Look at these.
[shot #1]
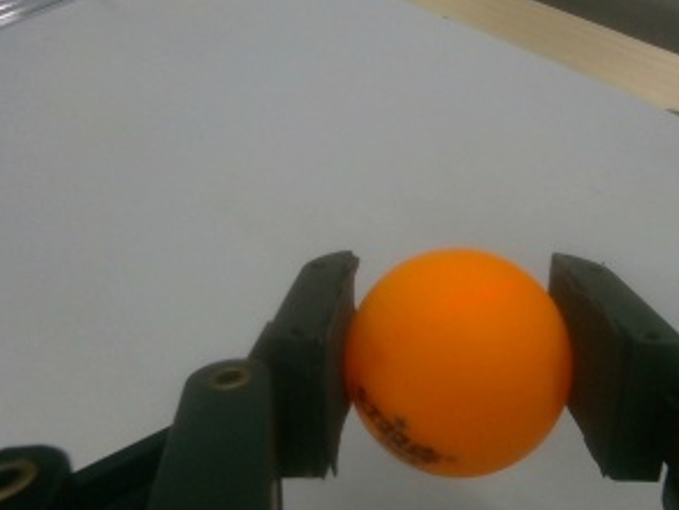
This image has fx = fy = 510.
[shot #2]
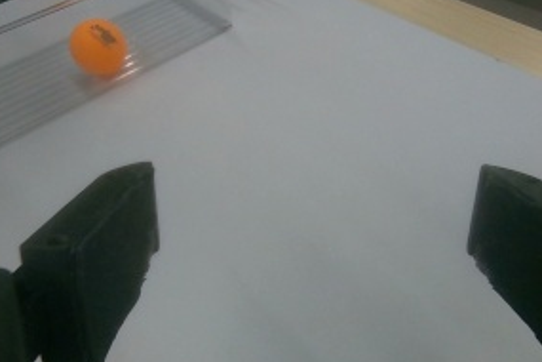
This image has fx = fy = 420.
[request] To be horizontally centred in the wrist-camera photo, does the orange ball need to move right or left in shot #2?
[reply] right
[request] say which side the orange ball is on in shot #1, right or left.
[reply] right
